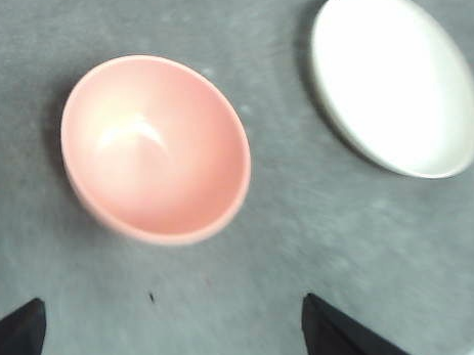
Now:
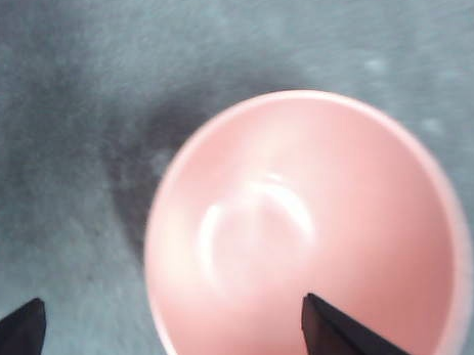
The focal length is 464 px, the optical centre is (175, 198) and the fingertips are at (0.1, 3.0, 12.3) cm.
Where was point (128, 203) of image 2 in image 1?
[49, 138]
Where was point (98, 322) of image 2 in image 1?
[29, 210]
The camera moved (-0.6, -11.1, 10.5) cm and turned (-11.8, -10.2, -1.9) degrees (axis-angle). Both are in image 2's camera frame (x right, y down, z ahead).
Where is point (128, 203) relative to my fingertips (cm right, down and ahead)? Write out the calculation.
Match in image 1: (49, 138)
Lens distortion: small
Without the rotation = (49, 138) rotated by (11.8, 10.2, 1.9) degrees = (134, 37)
Shift in y = 37 - 203 = -166 px
Pixels from centre = 37 - 198 = -161 px
Depth = (focal length × move down - pixels from centre × move ahead) / shift = (464 × (-11.1) - (-161) × 10.5) / (-166) = (-5150.4 - (-1690.5)) / (-166) = -3459.9 / (-166) = 20.8 cm
Right of the camera = (x - centre x) × depth / focal length = (128 - 175) × 20.8 / 464 = -2.1 cm
Down from the camera = (y - centre y) × depth / focal length = (203 - 198) × 20.8 / 464 = 0.2 cm
From the fingertips = (right, down, depth) - fingertips = (-2.1, 0.2, 20.8) - (0.1, 3.0, 12.3) = (-2.2, -2.8, 8.5) cm
Would closing now pinch that exact spot? no
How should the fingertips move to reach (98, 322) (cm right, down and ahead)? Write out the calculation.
Match in image 1: (29, 210)
Lens distortion: small
Without the rotation = (29, 210) rotated by (11.8, 10.2, 1.9) degrees = (116, 111)
Shift in y = 111 - 322 = -211 px
Pixels from centre = 111 - 198 = -87 px
Depth = (focal length × move down - pixels from centre × move ahead) / shift = (464 × (-11.1) - (-87) × 10.5) / (-211) = (-5150.4 - (-913.5)) / (-211) = -4236.9 / (-211) = 20.1 cm
Right of the camera = (x - centre x) × depth / focal length = (98 - 175) × 20.1 / 464 = -3.3 cm
Down from the camera = (y - centre y) × depth / focal length = (322 - 198) × 20.1 / 464 = 5.4 cm
From the fingertips = (right, down, depth) - fingertips = (-3.3, 5.4, 20.1) - (0.1, 3.0, 12.3) = (-3.4, 2.4, 7.8) cm
Would closing now pinch that exact spot? no
